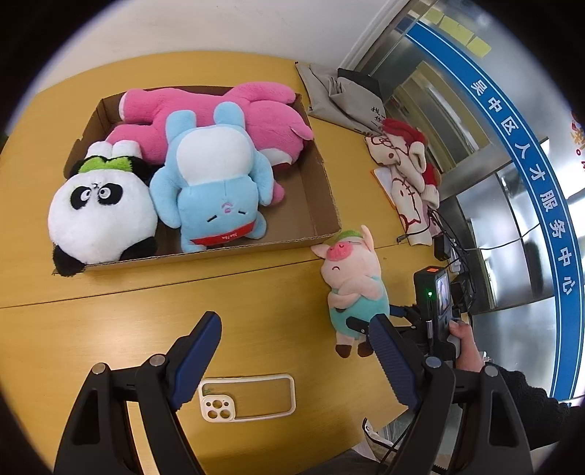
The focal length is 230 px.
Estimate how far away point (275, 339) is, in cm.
33.0
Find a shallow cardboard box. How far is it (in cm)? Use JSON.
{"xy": [307, 216], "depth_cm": 39.1}
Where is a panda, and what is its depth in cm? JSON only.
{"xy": [102, 215], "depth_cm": 18.5}
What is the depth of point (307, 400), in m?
0.307
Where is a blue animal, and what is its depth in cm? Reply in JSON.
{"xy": [208, 190], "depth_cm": 24.7}
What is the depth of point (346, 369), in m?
0.348
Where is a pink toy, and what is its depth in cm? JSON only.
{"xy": [350, 269], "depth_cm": 30.2}
